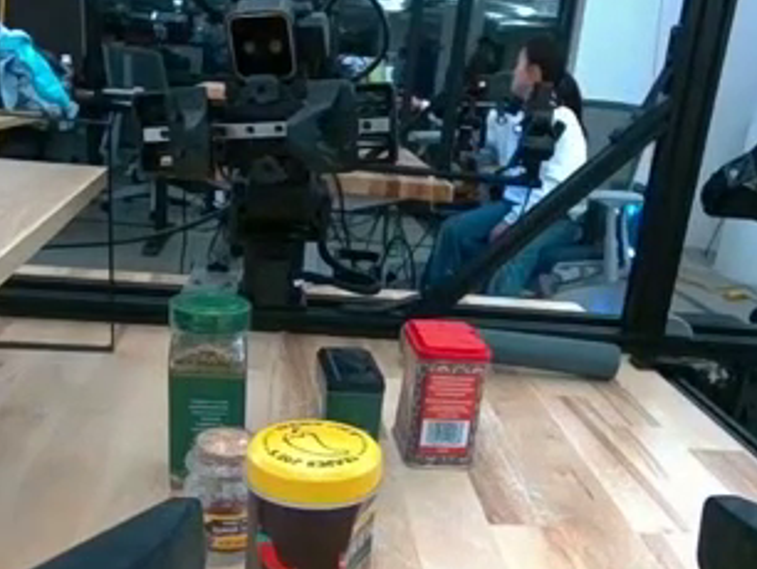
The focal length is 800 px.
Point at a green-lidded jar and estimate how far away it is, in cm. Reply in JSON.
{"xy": [206, 364], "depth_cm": 44.0}
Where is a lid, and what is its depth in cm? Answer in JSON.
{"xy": [312, 456], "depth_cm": 28.2}
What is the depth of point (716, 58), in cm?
69.4
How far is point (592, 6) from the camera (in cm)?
392.8
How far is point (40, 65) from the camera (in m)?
3.54
